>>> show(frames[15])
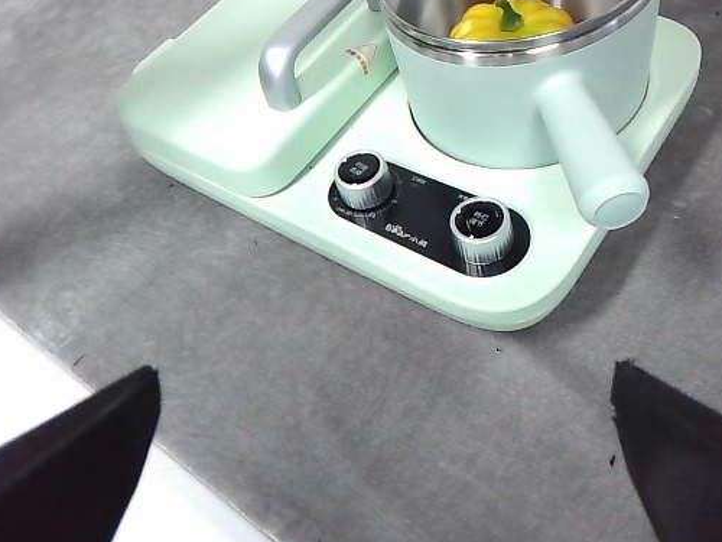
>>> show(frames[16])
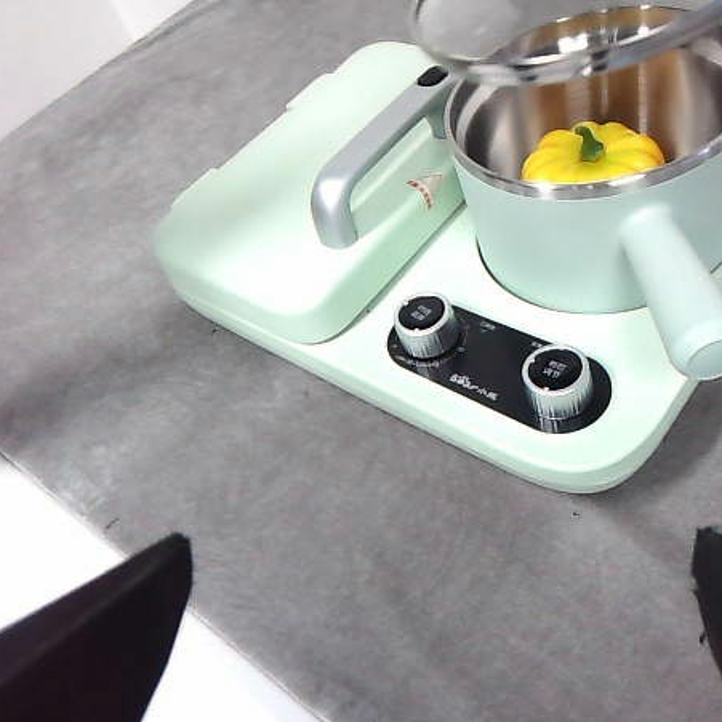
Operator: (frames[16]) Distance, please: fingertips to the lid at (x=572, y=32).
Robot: 14.3 inches
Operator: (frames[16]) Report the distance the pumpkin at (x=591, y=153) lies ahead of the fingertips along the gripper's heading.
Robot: 11.9 inches
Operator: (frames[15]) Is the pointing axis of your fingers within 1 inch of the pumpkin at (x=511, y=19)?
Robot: nope
